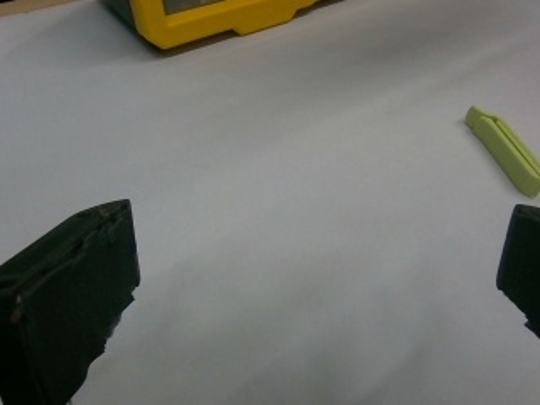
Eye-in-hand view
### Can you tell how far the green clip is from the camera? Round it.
Around 0.19 meters.

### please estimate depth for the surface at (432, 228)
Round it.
0.17 meters or so.

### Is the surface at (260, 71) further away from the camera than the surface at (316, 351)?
Yep.

